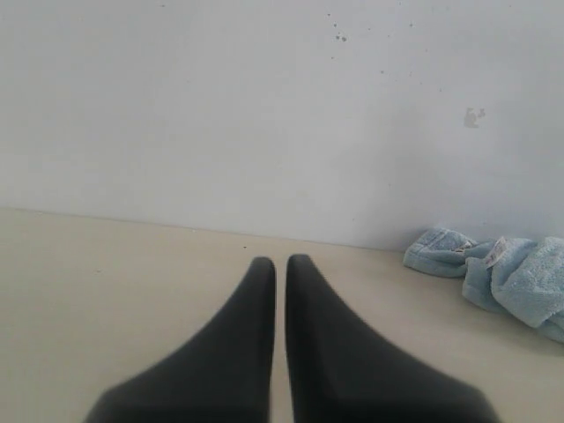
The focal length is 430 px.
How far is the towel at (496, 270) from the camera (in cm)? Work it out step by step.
Physical span ≈ 10.1 cm
Edges: (480, 307), (511, 238)
Span in the image = √((511 - 480)² + (307 - 238)²) = 76 px
Distance from the camera = focal length × physical span / span in the image = 430 × 10.1 / 76 = 57.1 cm
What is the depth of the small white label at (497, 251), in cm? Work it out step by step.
Physical span ≈ 4.3 cm
Edges: (486, 267), (505, 240)
Span in the image = √((505 - 486)² + (267 - 240)²) = 33 px
Distance from the camera = focal length × physical span / span in the image = 430 × 4.3 / 33 = 56.0 cm
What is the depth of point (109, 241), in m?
0.66
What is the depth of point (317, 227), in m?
0.73
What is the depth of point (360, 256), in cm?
70.8
